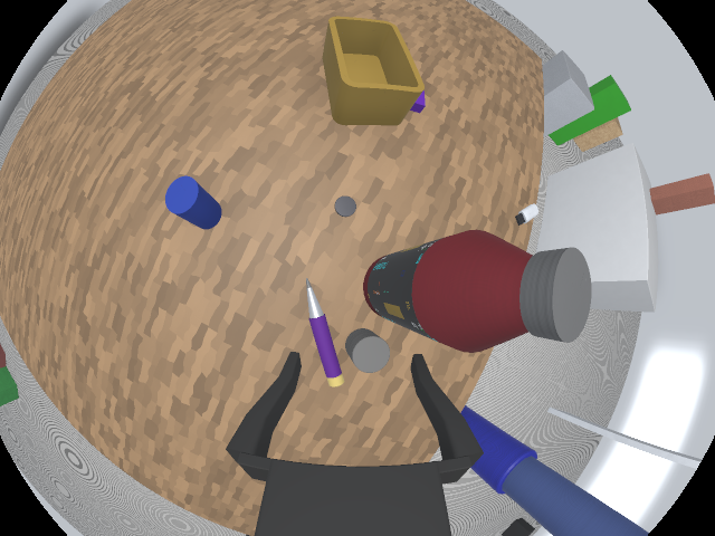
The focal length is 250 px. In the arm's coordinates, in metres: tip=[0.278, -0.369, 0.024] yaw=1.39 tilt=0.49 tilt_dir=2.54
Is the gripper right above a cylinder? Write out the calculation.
Cylinder: pixel (366, 351)
Spot straight below the gripper: (341, 340)
Gap right in the image ≈ 0.013 m
Gap up in the image ≈ -0.001 m
Image right, in the arm's axes = (cos(yaw), sin(yaw)) = (cos(1.39), sin(1.39)) = (0.180, 0.984)
Image up, in the arm's axes = (-sin(yaw), cos(yaw)) = (-0.984, 0.180)
Move = gap right * image right + gap up * image up = 0.013 * (0.180, 0.984) + (-0.001) * (-0.984, 0.180) = (0.003, 0.013) m
New position = tip + move = (0.278, -0.369) + (0.003, 0.013) = (0.281, -0.356) m
Distance to move = sqrt(0.003^2 + 0.013^2) = 0.013 m
Lined up (within 0.02 m)? 0.013 < 0.02, so yes
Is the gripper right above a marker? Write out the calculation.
Marker: pixel (323, 340)
Spot straight below the gripper: (341, 340)
Gap right in the image ≈ -0.017 m
Gap up in the image ≈ 0.004 m
Image right, in the arm's axes = (cos(yaw), sin(yaw)) = (cos(1.39), sin(1.39)) = (0.180, 0.984)
Image up, in the arm's axes = (-sin(yaw), cos(yaw)) = (-0.984, 0.180)
Move = gap right * image right + gap up * image up = -0.017 * (0.180, 0.984) + 0.004 * (-0.984, 0.180) = (-0.007, -0.016) m
New position = tip + move = (0.278, -0.369) + (-0.007, -0.016) = (0.271, -0.385) m
Distance to move = sqrt((-0.007)^2 + (-0.016)^2) = 0.017 m
Lined up (within 0.02 m)? 0.017 < 0.02, so yes
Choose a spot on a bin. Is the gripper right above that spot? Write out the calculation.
Bin: pixel (369, 63)
Spot straight below the gripper: (341, 340)
Gap right in the image ≈ 0.024 m
Gap up in the image ≈ 0.305 m
Image right, in the arm's axes = (cos(yaw), sin(yaw)) = (cos(1.39), sin(1.39)) = (0.180, 0.984)
Image up, in the arm's axes = (-sin(yaw), cos(yaw)) = (-0.984, 0.180)
Move = gap right * image right + gap up * image up = 0.024 * (0.180, 0.984) + 0.305 * (-0.984, 0.180) = (-0.296, 0.079) m
New position = tip + move = (0.278, -0.369) + (-0.296, 0.079) = (-0.018, -0.290) m
Distance to move = sqrt((-0.296)^2 + 0.079^2) = 0.306 m
Lined up (within 0.02 m)? 0.306 >= 0.02, so no
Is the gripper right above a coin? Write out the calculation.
Coin: pixel (345, 206)
Spot straight below the gripper: (341, 340)
Gap right in the image ≈ 0.001 m
Gap up in the image ≈ 0.115 m
Image right, in the arm's axes = (cos(yaw), sin(yaw)) = (cos(1.39), sin(1.39)) = (0.180, 0.984)
Image up, in the arm's axes = (-sin(yaw), cos(yaw)) = (-0.984, 0.180)
Move = gap right * image right + gap up * image up = 0.001 * (0.180, 0.984) + 0.115 * (-0.984, 0.180) = (-0.113, 0.022) m
New position = tip + move = (0.278, -0.369) + (-0.113, 0.022) = (0.165, -0.347) m
Distance to move = sqrt((-0.113)^2 + 0.022^2) = 0.115 m
Lined up (within 0.02 m)? 0.115 >= 0.02, so no
